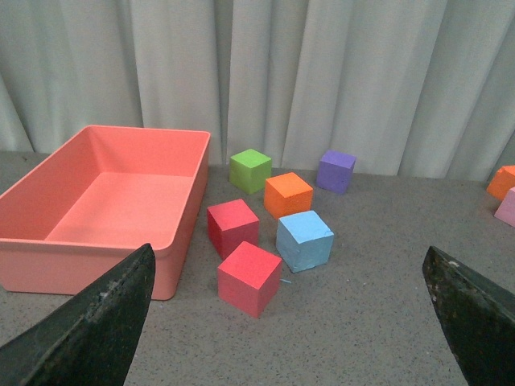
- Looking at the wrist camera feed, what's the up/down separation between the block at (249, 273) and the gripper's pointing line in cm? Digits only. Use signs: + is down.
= +20.5
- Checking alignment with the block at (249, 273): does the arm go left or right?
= left
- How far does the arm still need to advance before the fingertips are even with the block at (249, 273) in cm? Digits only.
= 20.9
